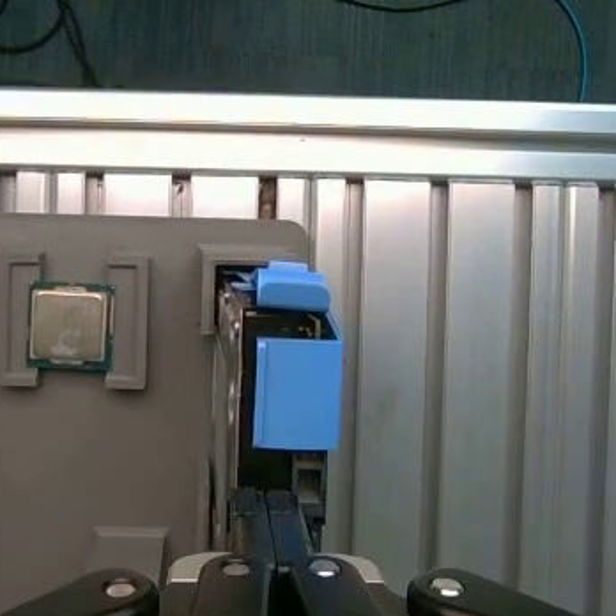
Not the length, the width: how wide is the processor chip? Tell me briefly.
In reality, the processor chip is 36 mm wide.

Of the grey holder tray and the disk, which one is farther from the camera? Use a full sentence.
Ranking the disk and the grey holder tray by depth, the farther comes out as the grey holder tray.

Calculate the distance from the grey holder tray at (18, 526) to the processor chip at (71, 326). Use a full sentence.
Between the grey holder tray and the processor chip, the distance is 98 mm.

